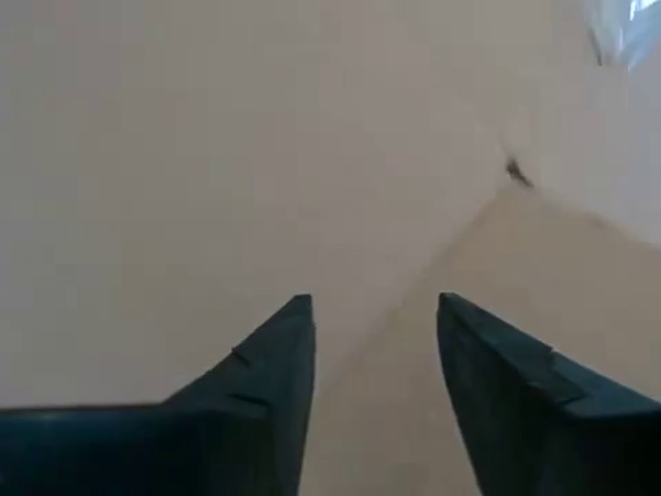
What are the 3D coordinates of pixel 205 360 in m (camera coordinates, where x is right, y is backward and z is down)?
(-0.058, -0.211, 0.053)

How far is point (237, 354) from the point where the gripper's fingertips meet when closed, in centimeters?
4.5

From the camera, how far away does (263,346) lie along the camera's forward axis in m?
0.078

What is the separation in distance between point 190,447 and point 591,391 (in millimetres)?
56

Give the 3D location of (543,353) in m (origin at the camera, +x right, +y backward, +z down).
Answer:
(0.037, -0.076, 0.018)

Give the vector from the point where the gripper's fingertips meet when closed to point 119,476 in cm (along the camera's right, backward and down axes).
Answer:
(-3.1, 7.2, 0.0)

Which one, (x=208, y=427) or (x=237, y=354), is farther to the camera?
(x=237, y=354)

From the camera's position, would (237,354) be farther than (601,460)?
Yes

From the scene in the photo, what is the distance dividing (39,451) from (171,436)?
0.42 inches

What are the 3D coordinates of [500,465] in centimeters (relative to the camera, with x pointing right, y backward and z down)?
(2.9, -7.6, 3.8)

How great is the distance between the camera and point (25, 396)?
186 millimetres

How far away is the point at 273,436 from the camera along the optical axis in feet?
0.200

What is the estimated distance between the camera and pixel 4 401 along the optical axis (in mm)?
183

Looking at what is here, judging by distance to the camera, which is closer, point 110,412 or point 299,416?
point 110,412

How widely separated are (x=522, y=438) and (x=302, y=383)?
0.039 m

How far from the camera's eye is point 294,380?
0.073 metres

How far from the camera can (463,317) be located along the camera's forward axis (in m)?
0.092

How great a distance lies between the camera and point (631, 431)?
0.047 metres

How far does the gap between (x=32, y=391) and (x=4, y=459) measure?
185 millimetres

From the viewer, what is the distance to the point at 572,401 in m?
0.060

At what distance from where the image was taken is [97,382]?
0.195 meters

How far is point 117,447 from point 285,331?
0.049 meters
